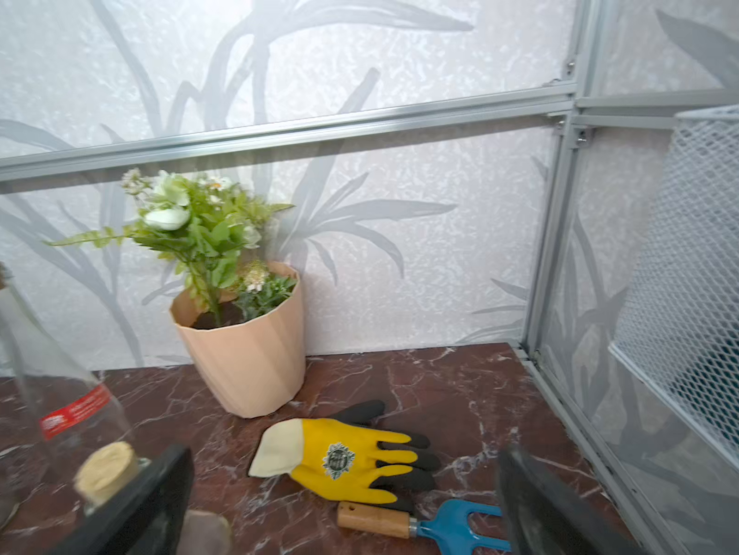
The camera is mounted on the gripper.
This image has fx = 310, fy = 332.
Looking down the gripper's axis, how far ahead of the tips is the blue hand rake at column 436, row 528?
About 12.9cm.
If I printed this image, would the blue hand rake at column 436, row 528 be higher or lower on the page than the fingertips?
Lower.
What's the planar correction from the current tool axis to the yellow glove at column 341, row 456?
0.4cm left / 29.2cm down.
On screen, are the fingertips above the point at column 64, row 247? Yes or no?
No.
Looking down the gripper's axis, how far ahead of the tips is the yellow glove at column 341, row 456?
About 21.0cm.
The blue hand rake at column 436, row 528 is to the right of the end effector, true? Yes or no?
Yes.
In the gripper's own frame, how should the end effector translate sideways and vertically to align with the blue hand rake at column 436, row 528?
10.1cm right / 28.9cm down.
